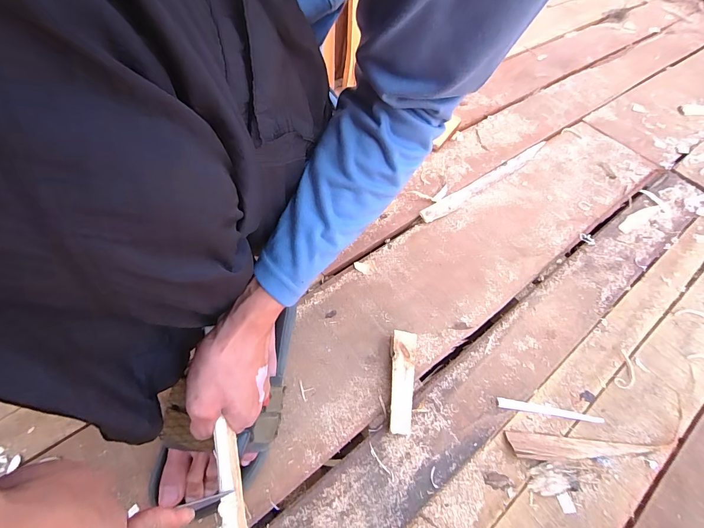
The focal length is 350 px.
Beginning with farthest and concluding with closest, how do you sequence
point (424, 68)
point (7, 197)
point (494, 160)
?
1. point (494, 160)
2. point (424, 68)
3. point (7, 197)

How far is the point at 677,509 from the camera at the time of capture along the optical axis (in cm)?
37.4

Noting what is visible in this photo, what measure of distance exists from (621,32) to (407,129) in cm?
124.4

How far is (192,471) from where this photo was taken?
13.20 inches

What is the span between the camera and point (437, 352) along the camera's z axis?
1.516 feet

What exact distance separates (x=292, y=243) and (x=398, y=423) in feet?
0.79

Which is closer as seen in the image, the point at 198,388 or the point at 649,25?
the point at 198,388

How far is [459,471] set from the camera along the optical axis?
0.38m

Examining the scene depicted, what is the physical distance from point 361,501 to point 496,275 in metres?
0.36

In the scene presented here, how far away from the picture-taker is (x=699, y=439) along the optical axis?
413 mm

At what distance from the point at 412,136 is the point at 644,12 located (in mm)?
1479

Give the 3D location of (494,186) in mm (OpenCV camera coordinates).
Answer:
(262, -143, 634)

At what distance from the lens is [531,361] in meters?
0.45

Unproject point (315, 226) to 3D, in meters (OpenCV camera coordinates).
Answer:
(-0.029, -0.030, 0.278)

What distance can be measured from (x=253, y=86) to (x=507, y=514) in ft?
1.51

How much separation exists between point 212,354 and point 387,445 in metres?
0.24

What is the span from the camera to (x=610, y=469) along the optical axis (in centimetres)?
39.2

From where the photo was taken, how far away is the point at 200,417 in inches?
10.59

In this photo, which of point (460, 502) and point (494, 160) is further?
point (494, 160)

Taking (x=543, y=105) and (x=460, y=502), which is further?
(x=543, y=105)

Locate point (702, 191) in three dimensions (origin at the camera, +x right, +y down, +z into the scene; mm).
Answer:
(656, -136, 646)

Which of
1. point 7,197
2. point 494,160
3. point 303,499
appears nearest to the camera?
point 7,197

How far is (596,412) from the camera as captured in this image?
425mm
